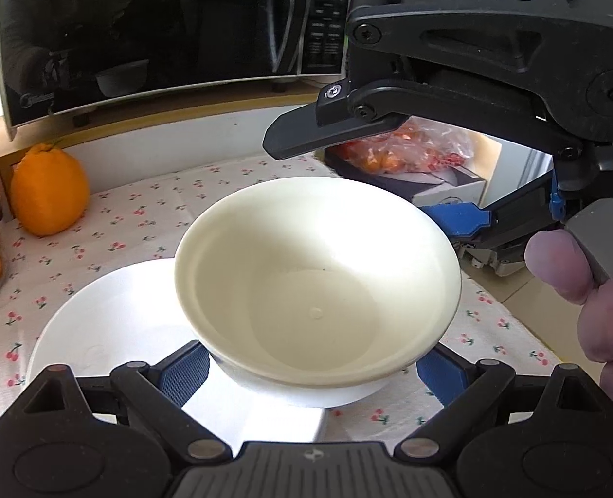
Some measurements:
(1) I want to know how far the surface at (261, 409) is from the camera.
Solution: 0.193 meters
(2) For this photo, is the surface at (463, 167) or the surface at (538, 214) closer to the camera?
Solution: the surface at (538, 214)
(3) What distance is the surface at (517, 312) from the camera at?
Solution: 0.746 meters
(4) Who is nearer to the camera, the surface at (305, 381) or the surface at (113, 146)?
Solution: the surface at (305, 381)
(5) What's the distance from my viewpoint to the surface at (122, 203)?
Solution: 0.387 meters
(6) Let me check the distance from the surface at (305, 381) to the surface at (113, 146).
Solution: 0.427 meters
